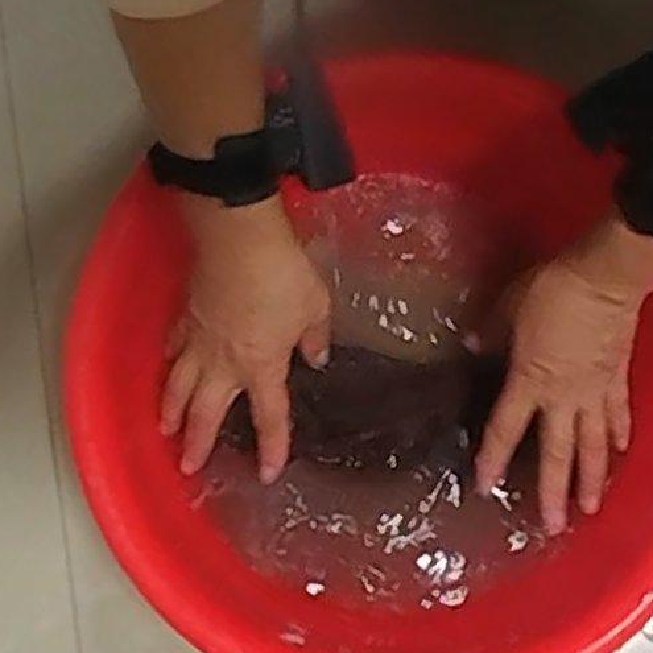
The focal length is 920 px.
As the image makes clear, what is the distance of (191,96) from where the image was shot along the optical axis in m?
0.413

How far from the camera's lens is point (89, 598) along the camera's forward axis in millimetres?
616

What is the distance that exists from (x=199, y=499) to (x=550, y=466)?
0.690 ft

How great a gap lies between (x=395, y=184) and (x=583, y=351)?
0.192 m

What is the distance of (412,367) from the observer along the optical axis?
60.9cm

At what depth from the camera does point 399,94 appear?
55.9 centimetres

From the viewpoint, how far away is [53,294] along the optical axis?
2.166 feet

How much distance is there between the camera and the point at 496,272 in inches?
24.45

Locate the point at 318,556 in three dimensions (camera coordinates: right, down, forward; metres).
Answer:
(-0.005, 0.139, 0.568)

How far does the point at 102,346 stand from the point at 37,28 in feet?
1.054

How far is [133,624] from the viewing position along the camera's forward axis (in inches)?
24.24

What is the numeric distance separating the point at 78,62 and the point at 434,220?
302 millimetres

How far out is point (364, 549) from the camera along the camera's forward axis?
1.877 feet

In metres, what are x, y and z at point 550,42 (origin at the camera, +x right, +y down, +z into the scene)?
(0.176, -0.222, 0.708)

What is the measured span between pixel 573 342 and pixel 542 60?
0.296m

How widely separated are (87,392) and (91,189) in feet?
0.714

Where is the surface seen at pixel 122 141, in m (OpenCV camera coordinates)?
(-0.152, -0.138, 0.680)

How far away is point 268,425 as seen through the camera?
531 mm
